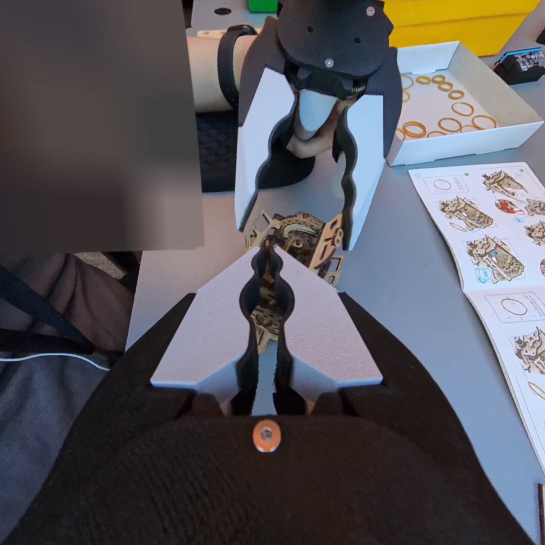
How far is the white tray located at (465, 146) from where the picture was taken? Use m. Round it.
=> Roughly 0.28 metres from the viewpoint.
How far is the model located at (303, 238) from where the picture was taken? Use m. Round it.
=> Roughly 0.17 metres from the viewpoint.
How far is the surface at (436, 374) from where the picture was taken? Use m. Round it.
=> Roughly 0.19 metres from the viewpoint.
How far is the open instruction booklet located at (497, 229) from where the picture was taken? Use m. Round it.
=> Roughly 0.24 metres from the viewpoint.
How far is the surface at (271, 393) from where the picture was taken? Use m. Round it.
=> Roughly 0.19 metres from the viewpoint.
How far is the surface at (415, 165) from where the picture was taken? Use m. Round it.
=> Roughly 0.29 metres from the viewpoint.
